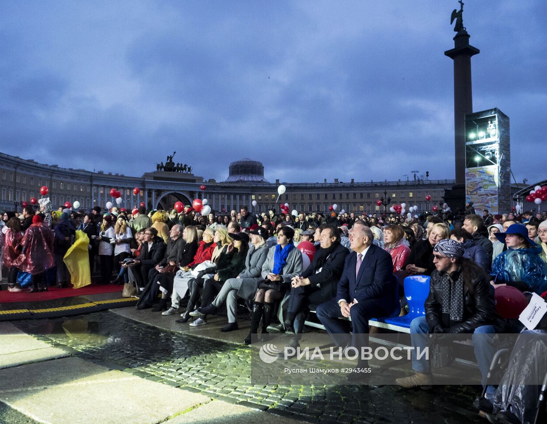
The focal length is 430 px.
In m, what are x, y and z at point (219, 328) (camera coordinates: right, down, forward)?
(-0.86, 1.85, 6.82)

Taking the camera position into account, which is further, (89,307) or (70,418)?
(89,307)

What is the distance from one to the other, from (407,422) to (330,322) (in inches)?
80.1

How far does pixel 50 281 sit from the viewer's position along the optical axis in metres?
10.8

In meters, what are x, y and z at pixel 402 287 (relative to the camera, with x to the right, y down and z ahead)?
(1.85, 1.09, 6.12)

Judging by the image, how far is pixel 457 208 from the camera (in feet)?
119

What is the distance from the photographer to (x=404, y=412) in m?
3.63

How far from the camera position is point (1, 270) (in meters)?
11.8

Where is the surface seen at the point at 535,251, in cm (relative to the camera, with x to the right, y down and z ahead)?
(318, 48, 518)

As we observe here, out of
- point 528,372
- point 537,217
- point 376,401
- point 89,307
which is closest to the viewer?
point 528,372

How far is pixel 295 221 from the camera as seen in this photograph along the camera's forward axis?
1870 cm

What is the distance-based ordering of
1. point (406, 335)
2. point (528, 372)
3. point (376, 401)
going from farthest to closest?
1. point (406, 335)
2. point (376, 401)
3. point (528, 372)

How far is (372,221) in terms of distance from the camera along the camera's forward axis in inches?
780

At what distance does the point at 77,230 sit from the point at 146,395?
7.86 m

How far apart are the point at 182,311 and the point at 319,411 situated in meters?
4.91

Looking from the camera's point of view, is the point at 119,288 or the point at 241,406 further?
the point at 119,288

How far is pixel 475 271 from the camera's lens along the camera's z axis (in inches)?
163

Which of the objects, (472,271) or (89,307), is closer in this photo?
(472,271)

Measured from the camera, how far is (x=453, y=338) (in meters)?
4.20

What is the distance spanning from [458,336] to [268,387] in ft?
6.30

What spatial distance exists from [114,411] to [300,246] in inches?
208

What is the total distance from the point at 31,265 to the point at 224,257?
5.29 meters

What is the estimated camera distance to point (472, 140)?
3409 centimetres
